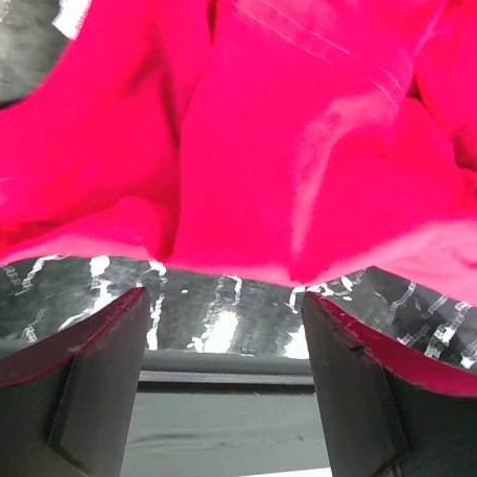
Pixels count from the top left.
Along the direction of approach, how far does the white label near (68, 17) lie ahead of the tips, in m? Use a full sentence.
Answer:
The white label near (68, 17) lies ahead of the gripper tips, along the gripper axis, by 0.093 metres.
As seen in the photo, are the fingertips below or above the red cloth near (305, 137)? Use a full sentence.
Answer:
The fingertips appear below the red cloth near (305, 137) in the photo.
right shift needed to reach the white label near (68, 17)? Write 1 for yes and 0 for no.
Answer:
0
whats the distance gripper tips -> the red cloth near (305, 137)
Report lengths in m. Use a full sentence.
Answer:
From the fingertips, the distance to the red cloth near (305, 137) comes to 0.080 metres.
